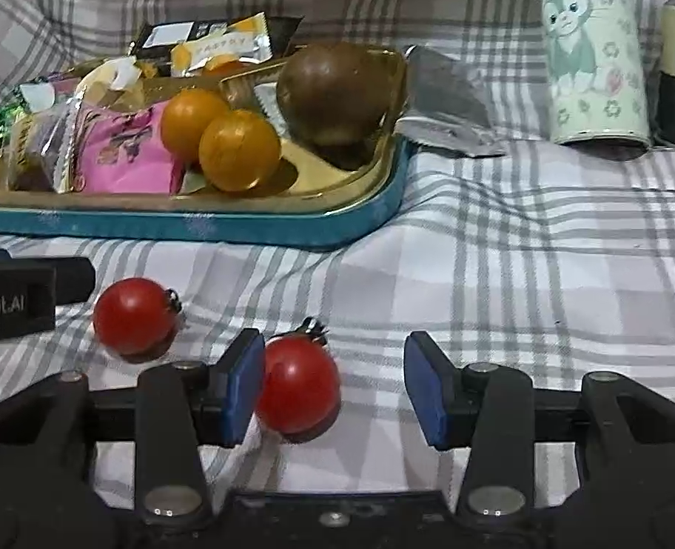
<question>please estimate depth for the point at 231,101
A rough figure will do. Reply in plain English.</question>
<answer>Somewhere near 0.34 m.</answer>
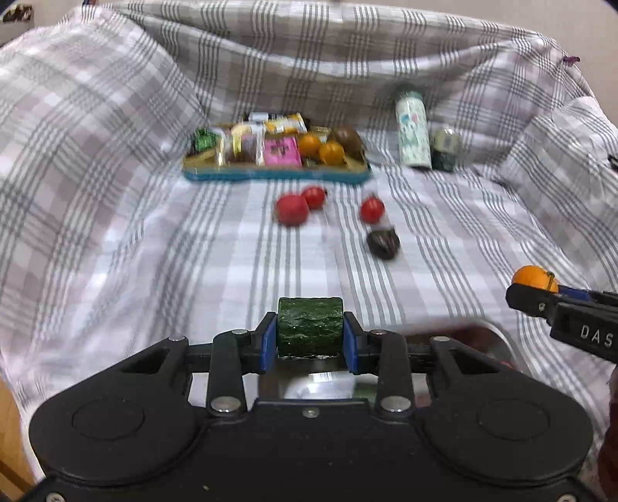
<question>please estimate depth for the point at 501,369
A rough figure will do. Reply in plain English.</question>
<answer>Somewhere near 0.07 m.</answer>
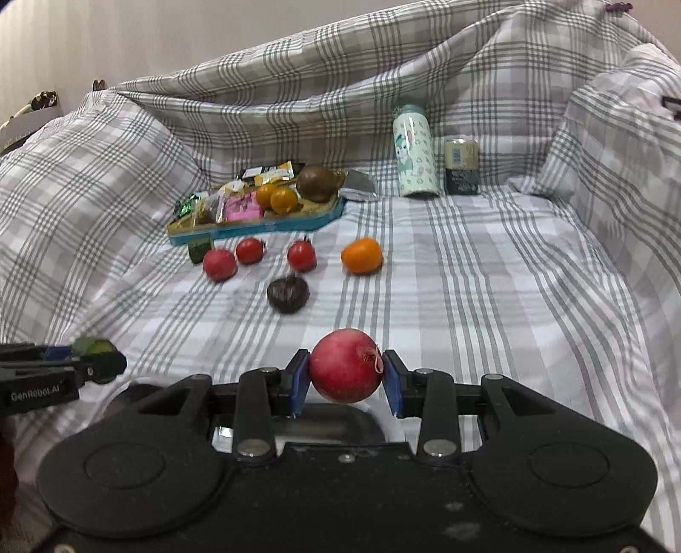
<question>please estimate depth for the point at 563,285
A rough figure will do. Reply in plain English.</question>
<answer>Somewhere near 0.25 m.</answer>
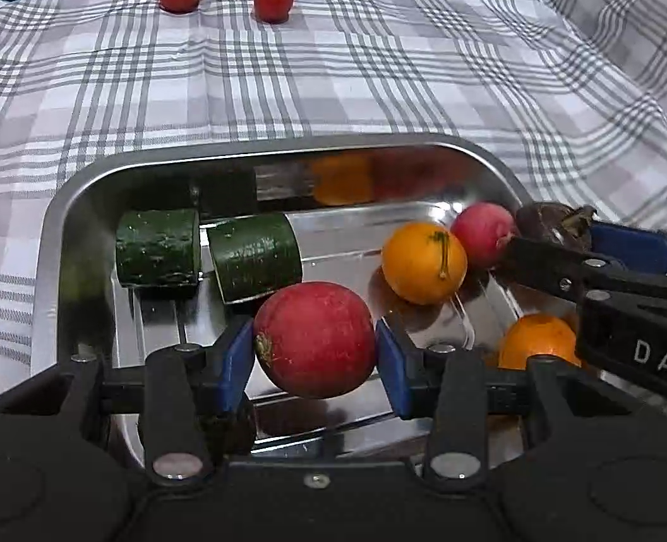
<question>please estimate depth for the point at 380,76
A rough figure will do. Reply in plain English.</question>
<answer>Somewhere near 0.32 m.</answer>
